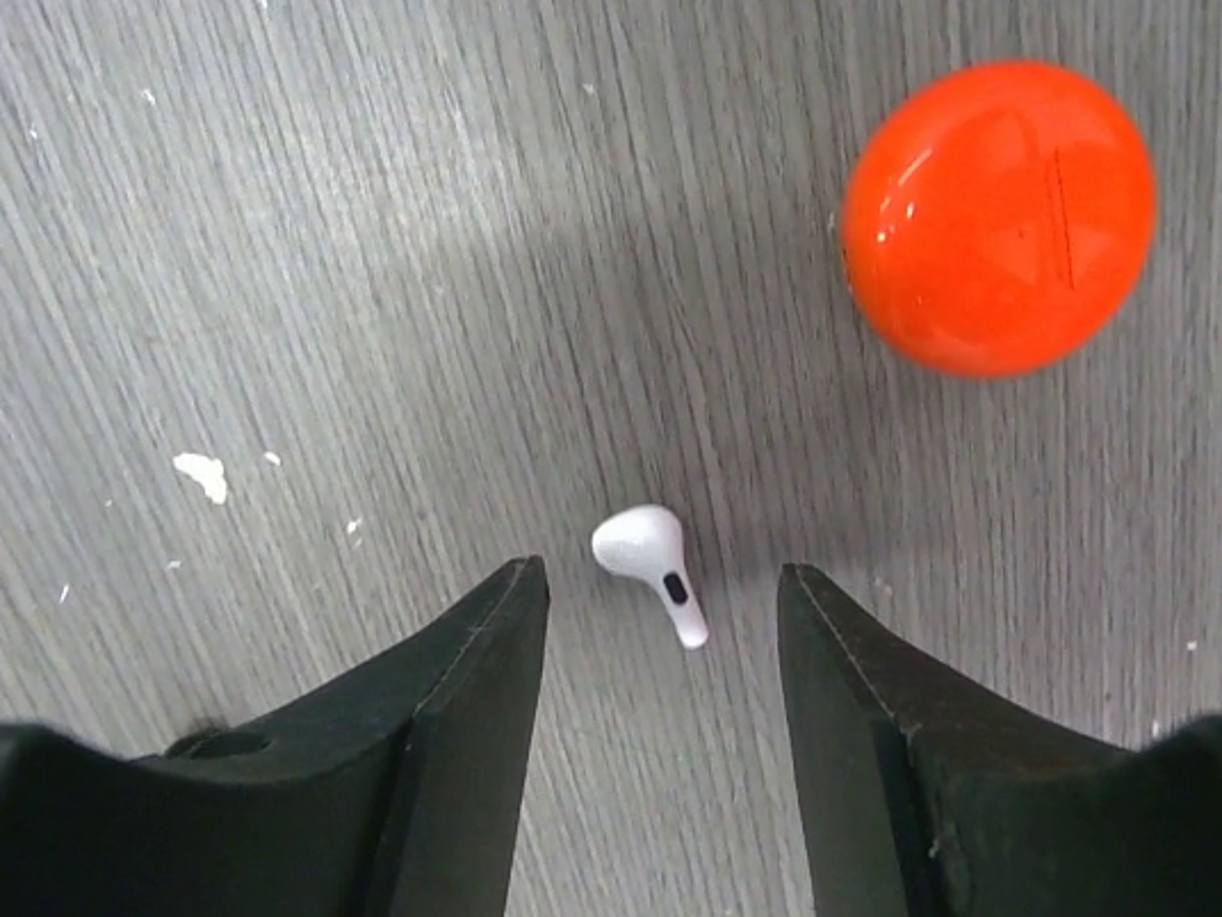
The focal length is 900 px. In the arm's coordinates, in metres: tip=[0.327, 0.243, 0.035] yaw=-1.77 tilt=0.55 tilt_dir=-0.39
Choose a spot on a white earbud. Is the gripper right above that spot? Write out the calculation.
White earbud: at (634, 544)
Going straight down, the gripper lands at: (650, 543)
Error right in the image ~ -0.003 m
Error up in the image ~ -0.001 m
Image right, in the arm's axes = (cos(yaw), sin(yaw)) = (cos(-1.77), sin(-1.77)) = (-0.198, -0.980)
Image up, in the arm's axes = (-sin(yaw), cos(yaw)) = (0.980, -0.198)
Move = error right * image right + error up * image up = -0.003 * (-0.198, -0.980) + (-0.001) * (0.980, -0.198) = (0.000, 0.003) m
Target = tip + move = (0.327, 0.243) + (0.000, 0.003) = (0.327, 0.246) m
Length of the move = sqrt(0.000**2 + 0.003**2) = 0.003 m
Lined up (within 0.02 m)? 0.003 < 0.02, so yes
